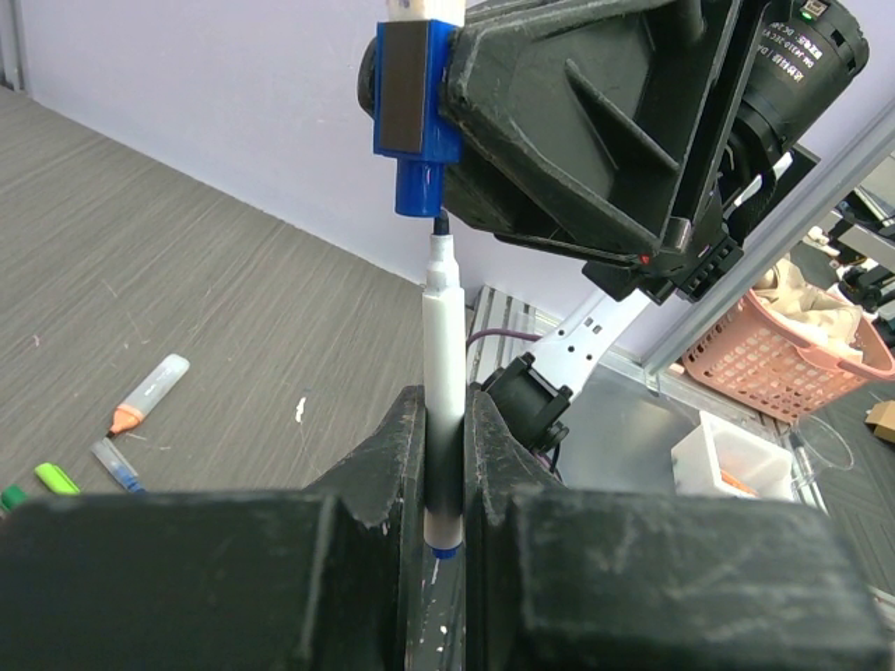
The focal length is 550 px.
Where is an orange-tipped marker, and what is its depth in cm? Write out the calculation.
Position in the image: (162, 378)
Edge pixels: (108, 435), (184, 359)
Size in the image = √((184 − 108)² + (435 − 359)²) = 107 px
Actual size ≈ 9.8 cm
Distance = focal length × actual size / size in the image = 550 × 9.8 / 107 = 50.4 cm
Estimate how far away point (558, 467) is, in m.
0.655
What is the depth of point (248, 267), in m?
0.675
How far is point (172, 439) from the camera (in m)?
0.491
